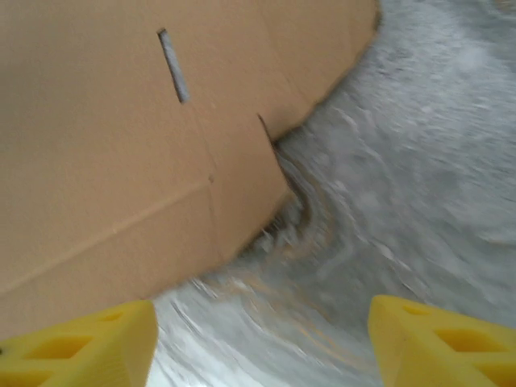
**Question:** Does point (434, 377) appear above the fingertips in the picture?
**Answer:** No

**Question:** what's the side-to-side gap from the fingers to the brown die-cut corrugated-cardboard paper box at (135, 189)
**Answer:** Left by 7.3 cm

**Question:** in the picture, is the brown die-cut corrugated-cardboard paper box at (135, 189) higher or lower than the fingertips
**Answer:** Higher

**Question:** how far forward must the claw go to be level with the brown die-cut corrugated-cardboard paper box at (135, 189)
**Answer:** 9.7 cm

